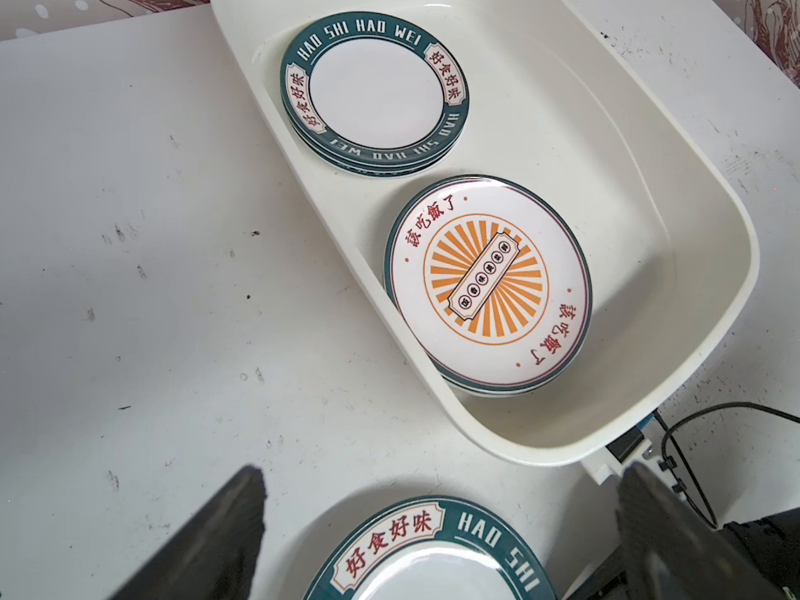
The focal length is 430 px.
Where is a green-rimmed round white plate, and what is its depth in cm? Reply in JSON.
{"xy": [433, 565], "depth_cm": 28.2}
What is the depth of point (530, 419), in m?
0.328
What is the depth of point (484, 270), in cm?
37.3
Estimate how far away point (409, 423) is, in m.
0.323
